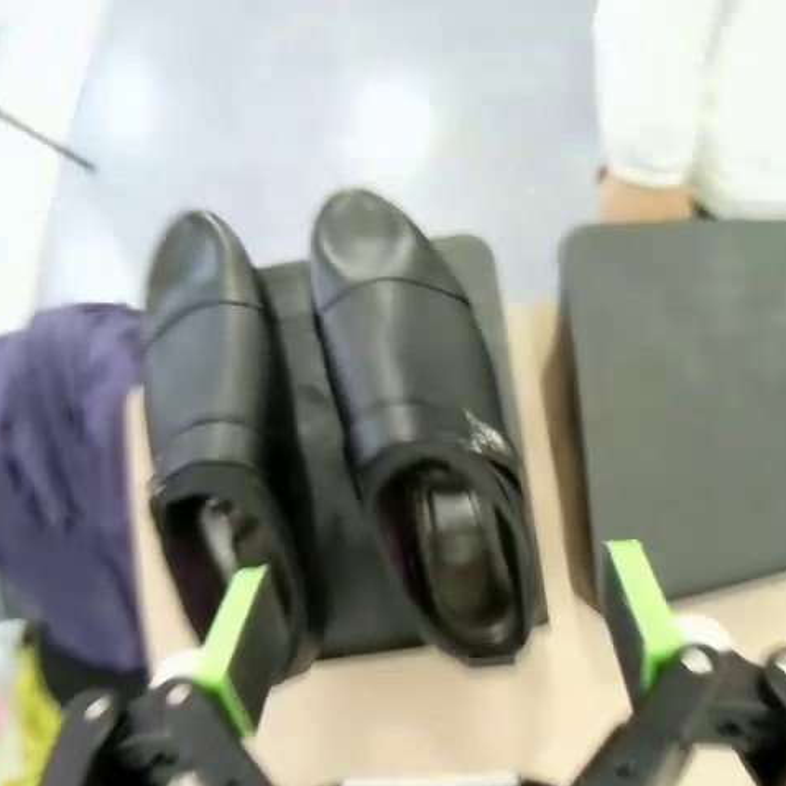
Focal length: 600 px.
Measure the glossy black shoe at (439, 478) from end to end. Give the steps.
Actual size ≈ 27.2 cm
Endpoints: (359, 191), (491, 660)
Size in pixels = √((491 − 359)² + (660 − 191)²) = 487 px
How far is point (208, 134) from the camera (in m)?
1.631
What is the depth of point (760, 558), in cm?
35.2
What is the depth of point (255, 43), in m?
1.727
